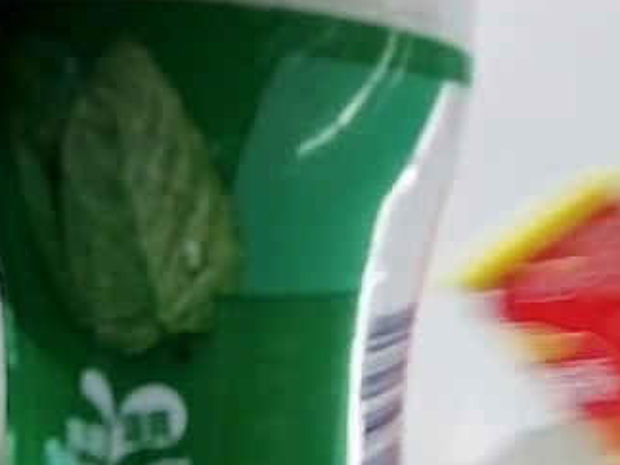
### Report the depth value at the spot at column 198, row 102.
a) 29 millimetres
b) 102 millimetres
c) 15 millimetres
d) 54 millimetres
d

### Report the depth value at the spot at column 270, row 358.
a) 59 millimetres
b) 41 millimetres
a

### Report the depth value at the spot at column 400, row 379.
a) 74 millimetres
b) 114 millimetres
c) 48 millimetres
a

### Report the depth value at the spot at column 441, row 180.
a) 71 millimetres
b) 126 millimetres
a

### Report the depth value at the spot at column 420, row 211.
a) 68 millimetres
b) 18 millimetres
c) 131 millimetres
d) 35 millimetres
a

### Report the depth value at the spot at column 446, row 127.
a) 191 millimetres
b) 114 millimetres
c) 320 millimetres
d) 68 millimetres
d

